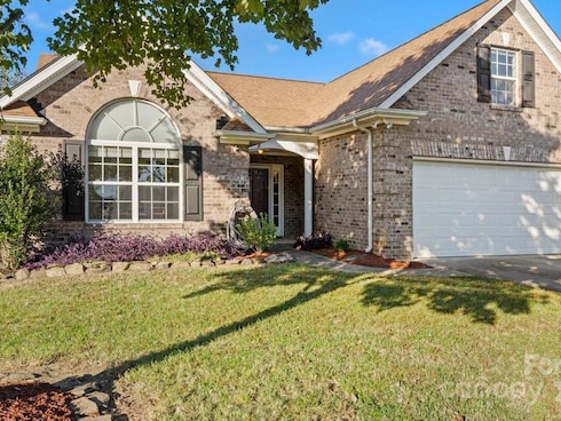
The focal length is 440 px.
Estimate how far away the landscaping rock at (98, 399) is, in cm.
360.9
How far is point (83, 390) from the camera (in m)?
3.78
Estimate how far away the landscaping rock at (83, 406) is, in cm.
335.9
